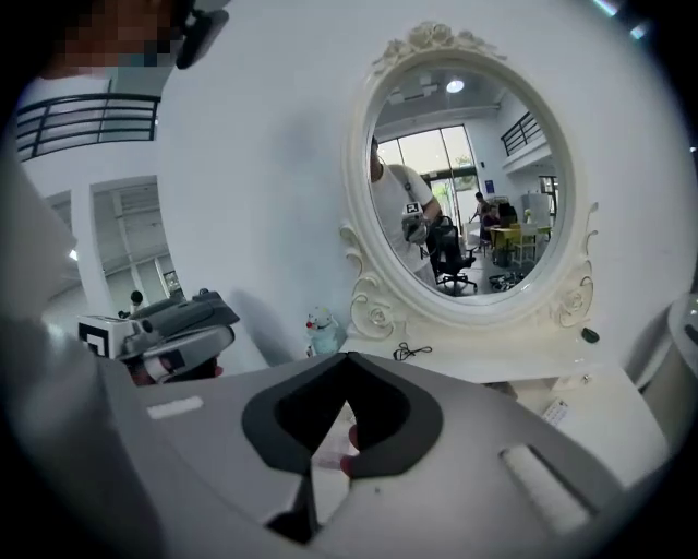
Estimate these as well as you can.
Which is nearer in depth, the spot at (344, 253) or the spot at (459, 288)?
The spot at (344, 253).
Could you estimate how far the spot at (366, 344) is from the camera? Measure in centimeters.
45 cm.
Next, the distance between the spot at (366, 344) and the spot at (459, 288). Measure in centimeters.
281 cm.
